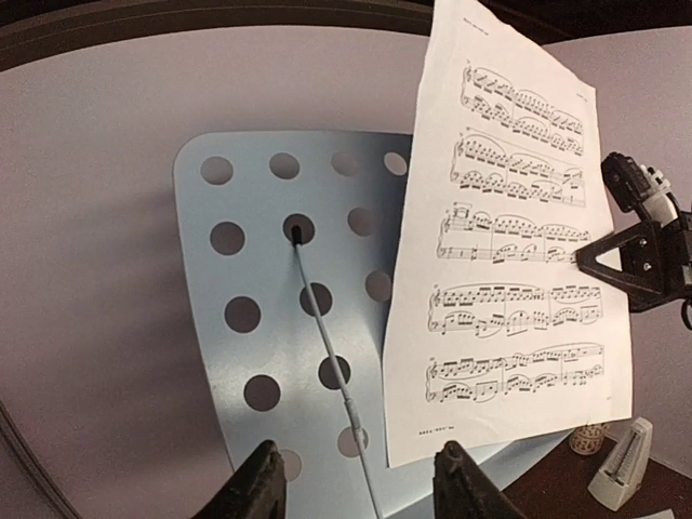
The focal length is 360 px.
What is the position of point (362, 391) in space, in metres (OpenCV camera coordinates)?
(0.004, 0.070, 0.201)

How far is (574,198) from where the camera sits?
25.1 centimetres

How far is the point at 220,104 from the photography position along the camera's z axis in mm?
465

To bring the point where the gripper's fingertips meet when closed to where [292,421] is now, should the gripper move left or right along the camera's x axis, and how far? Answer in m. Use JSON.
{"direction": "left", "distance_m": 0.034}

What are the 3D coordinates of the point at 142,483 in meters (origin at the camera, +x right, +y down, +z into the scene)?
(-0.409, 0.409, 0.534)

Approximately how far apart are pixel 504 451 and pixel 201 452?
22.81 inches

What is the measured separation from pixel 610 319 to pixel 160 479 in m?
0.750

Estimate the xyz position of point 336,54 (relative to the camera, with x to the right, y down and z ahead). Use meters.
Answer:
(-0.031, -0.362, 0.540)

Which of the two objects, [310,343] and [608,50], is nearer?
[310,343]

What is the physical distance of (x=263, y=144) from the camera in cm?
21.2

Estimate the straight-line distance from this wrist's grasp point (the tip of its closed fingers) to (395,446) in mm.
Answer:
119

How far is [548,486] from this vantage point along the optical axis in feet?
2.052

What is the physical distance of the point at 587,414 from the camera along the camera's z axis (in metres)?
0.222

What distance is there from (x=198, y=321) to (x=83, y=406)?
1.714 ft

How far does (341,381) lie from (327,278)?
0.194 feet

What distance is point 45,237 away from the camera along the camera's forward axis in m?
0.399

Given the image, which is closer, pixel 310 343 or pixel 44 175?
pixel 310 343

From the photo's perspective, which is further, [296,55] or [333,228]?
[296,55]

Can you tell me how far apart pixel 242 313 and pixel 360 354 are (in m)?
0.071

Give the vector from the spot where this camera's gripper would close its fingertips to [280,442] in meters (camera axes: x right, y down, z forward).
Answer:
(-0.040, 0.037, 0.080)

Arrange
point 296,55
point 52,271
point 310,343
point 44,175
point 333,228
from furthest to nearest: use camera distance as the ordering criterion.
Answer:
point 296,55 > point 52,271 > point 44,175 > point 333,228 > point 310,343

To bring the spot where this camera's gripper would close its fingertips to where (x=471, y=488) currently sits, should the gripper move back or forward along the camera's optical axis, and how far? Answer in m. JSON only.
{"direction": "back", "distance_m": 0.027}

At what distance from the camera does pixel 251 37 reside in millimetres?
467

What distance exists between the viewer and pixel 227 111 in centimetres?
47.3

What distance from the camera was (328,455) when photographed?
180 millimetres

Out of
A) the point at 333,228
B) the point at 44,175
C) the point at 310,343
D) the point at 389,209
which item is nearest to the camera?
the point at 310,343

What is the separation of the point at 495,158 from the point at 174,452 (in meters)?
0.685
